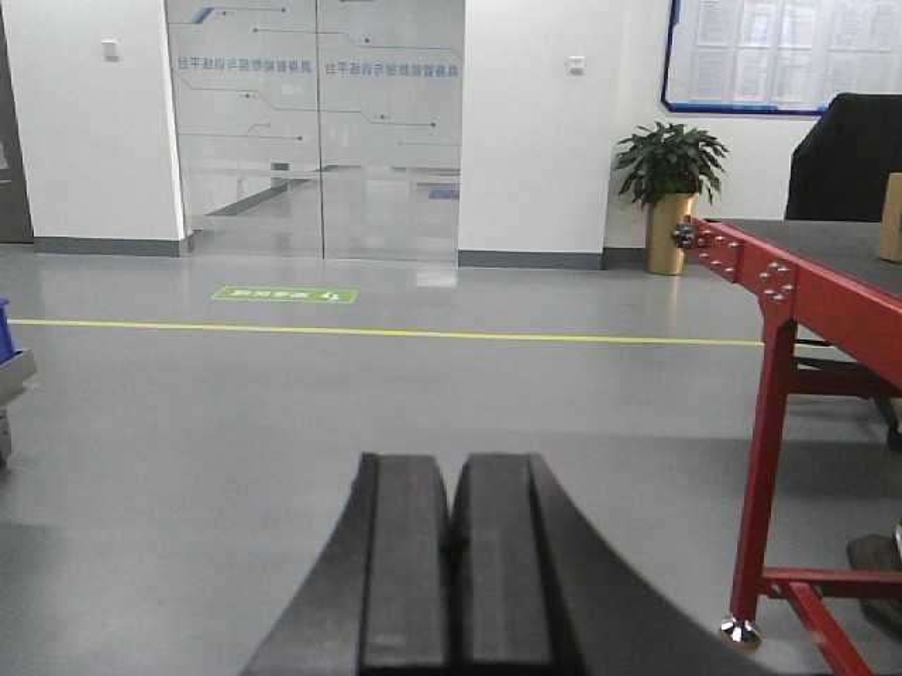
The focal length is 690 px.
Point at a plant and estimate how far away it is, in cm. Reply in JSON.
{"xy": [671, 158], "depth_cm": 417.2}
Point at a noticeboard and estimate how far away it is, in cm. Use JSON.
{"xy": [743, 76], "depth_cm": 441.2}
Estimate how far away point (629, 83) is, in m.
4.453
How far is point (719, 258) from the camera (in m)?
1.512
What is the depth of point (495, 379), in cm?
265.0
